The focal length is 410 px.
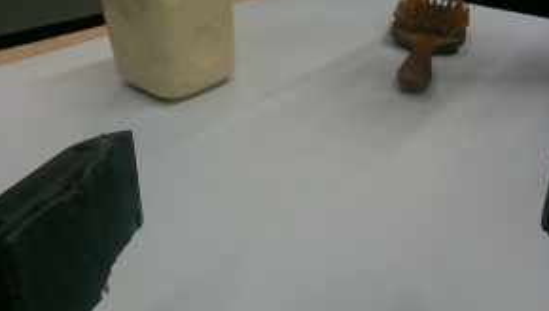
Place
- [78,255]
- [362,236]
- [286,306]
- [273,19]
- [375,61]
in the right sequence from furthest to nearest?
[273,19]
[375,61]
[362,236]
[286,306]
[78,255]

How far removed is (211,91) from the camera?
354mm

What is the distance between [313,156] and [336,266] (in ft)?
0.299

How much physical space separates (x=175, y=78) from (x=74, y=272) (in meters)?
0.268

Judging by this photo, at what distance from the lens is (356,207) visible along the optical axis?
23.7cm

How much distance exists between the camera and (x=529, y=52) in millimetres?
433

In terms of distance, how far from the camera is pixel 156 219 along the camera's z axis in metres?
0.231

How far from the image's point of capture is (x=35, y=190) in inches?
2.62

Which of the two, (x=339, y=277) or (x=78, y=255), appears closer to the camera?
(x=78, y=255)

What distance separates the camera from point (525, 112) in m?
0.326

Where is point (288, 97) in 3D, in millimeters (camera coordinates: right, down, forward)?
(12, -49, 345)

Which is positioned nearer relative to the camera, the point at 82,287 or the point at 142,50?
the point at 82,287

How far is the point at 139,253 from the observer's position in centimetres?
21.2

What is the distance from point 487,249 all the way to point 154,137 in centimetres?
22.4

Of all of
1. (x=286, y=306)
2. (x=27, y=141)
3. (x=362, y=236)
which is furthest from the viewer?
(x=27, y=141)

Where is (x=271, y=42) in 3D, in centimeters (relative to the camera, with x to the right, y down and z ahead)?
(-0.3, -12.5, 44.9)

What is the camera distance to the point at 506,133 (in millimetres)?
299

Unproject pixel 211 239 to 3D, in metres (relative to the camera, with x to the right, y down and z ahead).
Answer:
(-0.032, 0.043, 0.218)

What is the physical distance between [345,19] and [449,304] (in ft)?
1.352

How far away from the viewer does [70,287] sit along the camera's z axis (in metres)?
0.069

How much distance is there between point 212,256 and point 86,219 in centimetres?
14.3

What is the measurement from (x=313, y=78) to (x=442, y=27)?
0.169 metres
